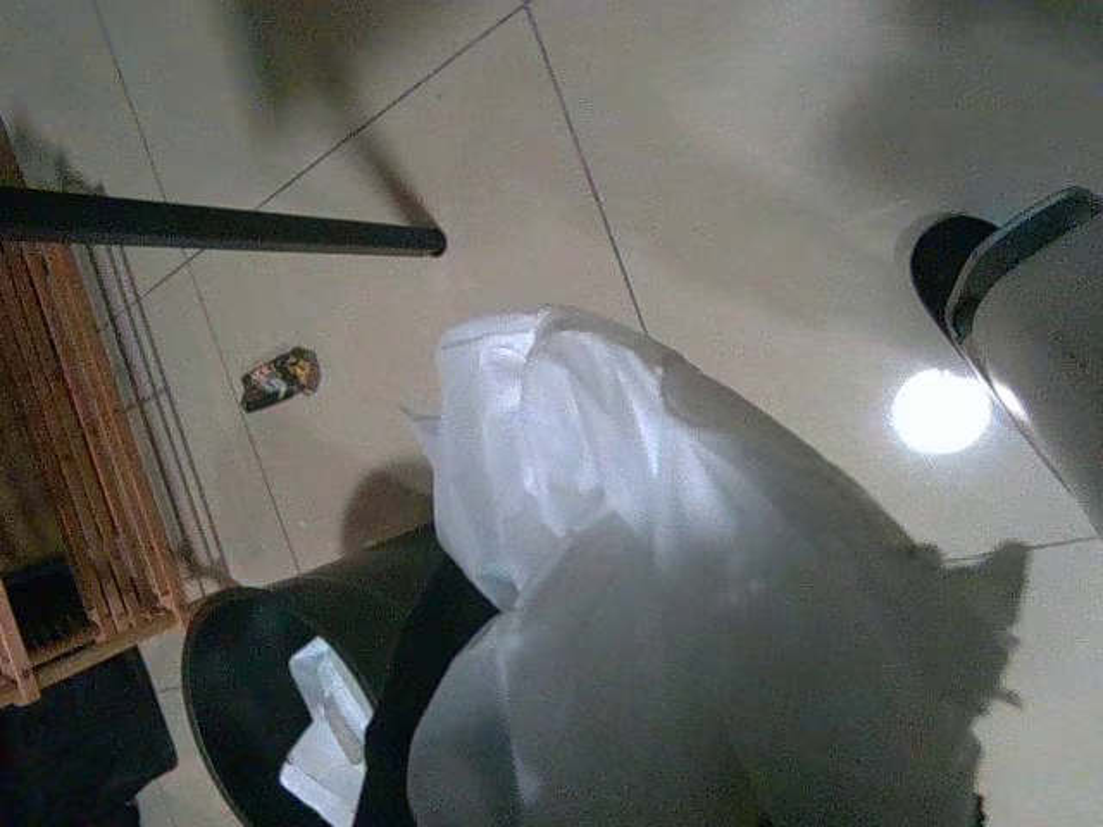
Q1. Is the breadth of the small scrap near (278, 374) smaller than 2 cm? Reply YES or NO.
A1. NO

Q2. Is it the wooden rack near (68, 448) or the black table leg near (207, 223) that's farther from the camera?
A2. The wooden rack, it's more distant.

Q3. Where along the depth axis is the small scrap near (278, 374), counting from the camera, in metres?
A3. Roughly 0.832 m from the viewpoint.

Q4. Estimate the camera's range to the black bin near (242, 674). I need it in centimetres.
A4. Roughly 70.3 cm.

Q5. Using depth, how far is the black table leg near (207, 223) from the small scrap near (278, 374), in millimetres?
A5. My estimate is 411 mm.

